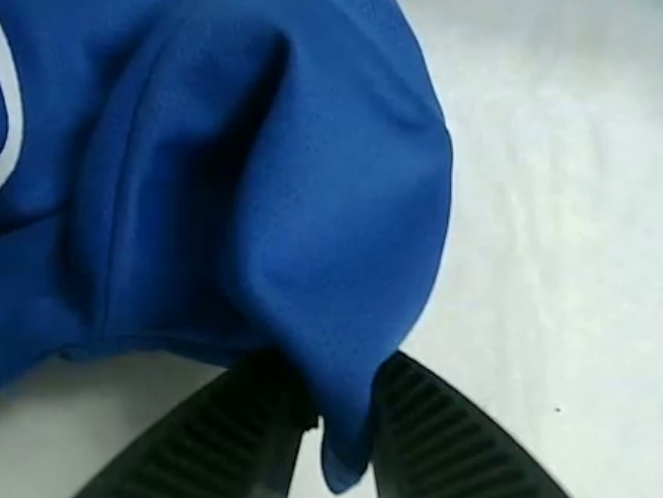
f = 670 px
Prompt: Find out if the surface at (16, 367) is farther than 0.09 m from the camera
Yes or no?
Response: yes

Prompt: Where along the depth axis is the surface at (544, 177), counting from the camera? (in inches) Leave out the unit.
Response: 6.6

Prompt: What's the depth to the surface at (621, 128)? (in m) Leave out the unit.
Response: 0.172

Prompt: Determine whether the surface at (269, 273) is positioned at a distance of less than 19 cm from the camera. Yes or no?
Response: yes

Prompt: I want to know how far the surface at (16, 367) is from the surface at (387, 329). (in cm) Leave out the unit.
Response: 7.1

